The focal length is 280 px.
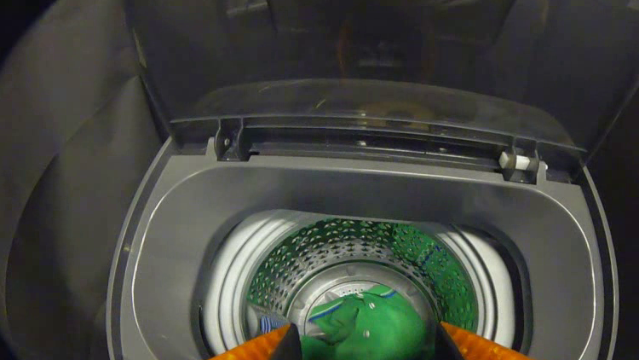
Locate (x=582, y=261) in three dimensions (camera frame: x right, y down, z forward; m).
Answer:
(0.182, 0.060, 0.122)

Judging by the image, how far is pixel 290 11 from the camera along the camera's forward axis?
0.443ft

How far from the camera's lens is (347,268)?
224 mm

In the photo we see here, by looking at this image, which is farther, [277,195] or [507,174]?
[277,195]

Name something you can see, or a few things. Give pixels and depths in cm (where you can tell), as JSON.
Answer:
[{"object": "washing machine", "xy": [161, 271], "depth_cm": 18.8}, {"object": "perforated drum", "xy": [350, 246], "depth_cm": 22.8}, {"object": "lid", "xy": [383, 8]}, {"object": "clothes", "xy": [366, 336]}]

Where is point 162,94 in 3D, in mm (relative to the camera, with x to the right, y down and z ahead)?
(-130, -83, 191)

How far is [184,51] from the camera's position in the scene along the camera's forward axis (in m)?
0.160

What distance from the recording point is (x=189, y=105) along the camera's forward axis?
201 mm

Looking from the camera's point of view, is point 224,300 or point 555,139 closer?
point 555,139

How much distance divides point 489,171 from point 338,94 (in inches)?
5.01

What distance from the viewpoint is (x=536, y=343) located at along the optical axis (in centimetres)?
11.7

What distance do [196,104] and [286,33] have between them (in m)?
0.096

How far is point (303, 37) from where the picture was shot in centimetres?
15.0

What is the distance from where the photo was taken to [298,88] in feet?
0.591

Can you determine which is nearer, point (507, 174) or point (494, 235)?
point (507, 174)

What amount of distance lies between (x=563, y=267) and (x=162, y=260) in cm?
31.0

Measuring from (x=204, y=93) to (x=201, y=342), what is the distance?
228mm

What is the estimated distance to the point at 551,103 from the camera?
13.3 cm
